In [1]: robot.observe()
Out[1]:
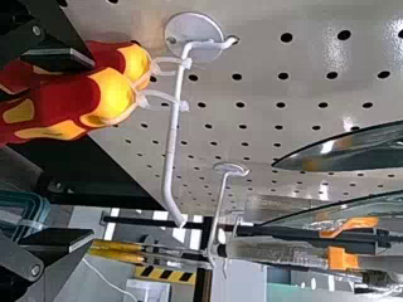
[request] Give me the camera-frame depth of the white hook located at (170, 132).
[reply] Approx. 12.8 cm
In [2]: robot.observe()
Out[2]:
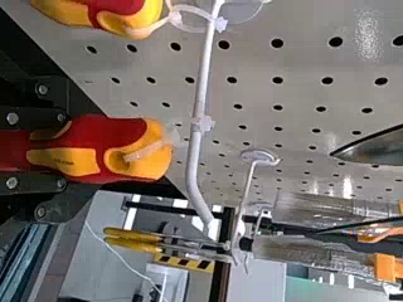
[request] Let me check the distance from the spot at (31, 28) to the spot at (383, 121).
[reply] Approx. 23.7 cm
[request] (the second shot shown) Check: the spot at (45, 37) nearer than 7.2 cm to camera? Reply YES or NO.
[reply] NO
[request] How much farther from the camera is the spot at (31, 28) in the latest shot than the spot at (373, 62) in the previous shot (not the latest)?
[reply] 2.4 cm
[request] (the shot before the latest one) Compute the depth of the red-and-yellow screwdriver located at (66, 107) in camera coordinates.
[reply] Approx. 12.7 cm
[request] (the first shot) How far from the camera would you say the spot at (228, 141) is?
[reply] Approx. 25.0 cm
